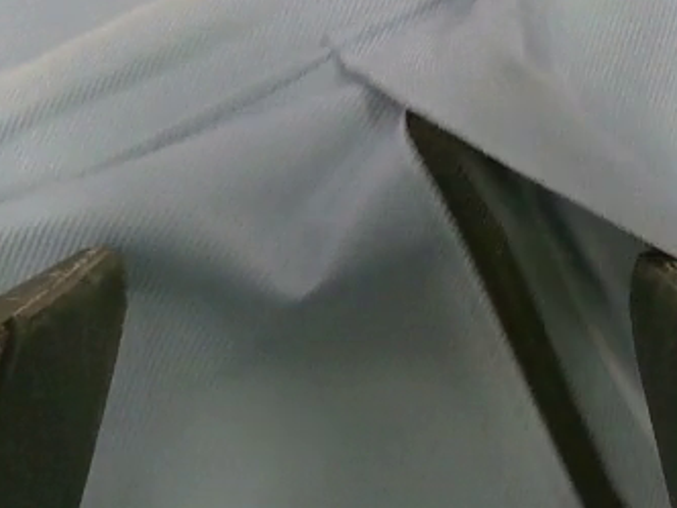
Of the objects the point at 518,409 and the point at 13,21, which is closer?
the point at 518,409

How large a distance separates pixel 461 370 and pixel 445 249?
0.023 meters

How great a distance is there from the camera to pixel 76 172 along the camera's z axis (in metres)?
0.167

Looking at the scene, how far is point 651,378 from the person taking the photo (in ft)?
0.453

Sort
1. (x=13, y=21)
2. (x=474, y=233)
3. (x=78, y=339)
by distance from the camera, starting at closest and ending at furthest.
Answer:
(x=78, y=339) < (x=474, y=233) < (x=13, y=21)

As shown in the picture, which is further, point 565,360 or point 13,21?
point 13,21

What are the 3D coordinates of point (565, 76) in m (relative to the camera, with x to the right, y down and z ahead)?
(0.046, -0.036, 0.174)

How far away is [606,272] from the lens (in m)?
0.166

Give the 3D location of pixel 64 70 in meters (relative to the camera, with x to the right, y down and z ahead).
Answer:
(-0.054, -0.036, 0.173)

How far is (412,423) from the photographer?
0.166 meters

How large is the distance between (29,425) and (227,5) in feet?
0.309

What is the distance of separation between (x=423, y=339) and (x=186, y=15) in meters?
0.079

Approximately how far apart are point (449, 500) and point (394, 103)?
7.4 centimetres

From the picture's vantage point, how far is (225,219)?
157 millimetres

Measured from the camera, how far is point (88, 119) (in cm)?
17.1

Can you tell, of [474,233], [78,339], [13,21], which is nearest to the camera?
[78,339]

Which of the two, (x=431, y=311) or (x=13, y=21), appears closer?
(x=431, y=311)

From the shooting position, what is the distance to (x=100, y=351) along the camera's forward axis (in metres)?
0.142

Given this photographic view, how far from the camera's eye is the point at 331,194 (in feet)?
0.527

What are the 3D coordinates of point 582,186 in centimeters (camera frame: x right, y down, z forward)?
(4.4, -1.2, 15.9)

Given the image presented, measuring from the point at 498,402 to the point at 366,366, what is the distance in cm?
2.5

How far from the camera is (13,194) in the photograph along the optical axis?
0.549ft

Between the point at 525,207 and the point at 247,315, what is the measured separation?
0.054 m
